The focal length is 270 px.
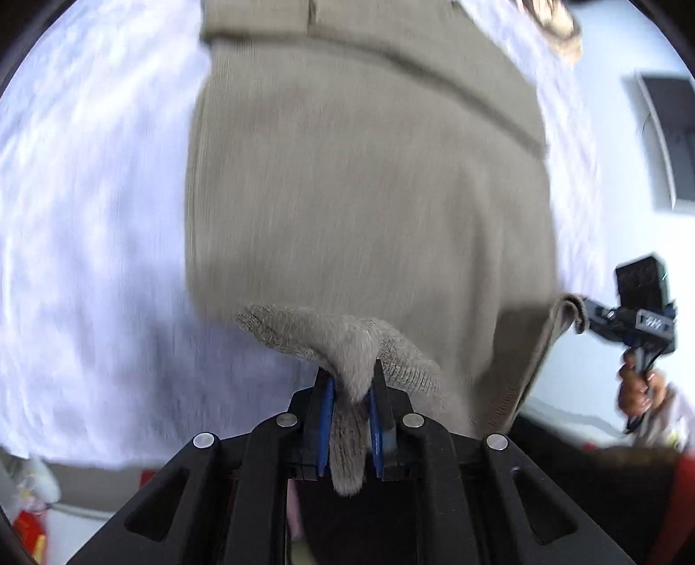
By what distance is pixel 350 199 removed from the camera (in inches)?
7.51

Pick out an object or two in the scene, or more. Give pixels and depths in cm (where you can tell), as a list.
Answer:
- olive-brown knit garment [371, 195]: 19.7 cm
- white fluffy cover [85, 216]

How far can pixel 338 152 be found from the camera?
182mm

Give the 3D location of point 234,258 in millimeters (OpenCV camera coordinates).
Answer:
(-73, -16, 165)

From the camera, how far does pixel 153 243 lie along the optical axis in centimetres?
13.6

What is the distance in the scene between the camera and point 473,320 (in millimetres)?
238

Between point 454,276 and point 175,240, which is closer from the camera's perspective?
point 175,240

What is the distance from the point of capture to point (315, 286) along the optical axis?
187 millimetres

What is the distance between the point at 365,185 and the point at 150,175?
6.05 inches

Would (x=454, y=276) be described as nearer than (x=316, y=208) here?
No

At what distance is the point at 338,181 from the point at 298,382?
15.1 cm

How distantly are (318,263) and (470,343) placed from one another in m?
0.172

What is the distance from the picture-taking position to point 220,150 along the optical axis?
0.493 feet

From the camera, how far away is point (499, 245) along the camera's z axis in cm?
24.0

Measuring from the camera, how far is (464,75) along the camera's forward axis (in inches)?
9.17

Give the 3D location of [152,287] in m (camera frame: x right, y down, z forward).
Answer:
(-0.124, 0.002, 0.140)

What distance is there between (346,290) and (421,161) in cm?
13.0

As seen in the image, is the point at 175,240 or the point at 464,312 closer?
the point at 175,240
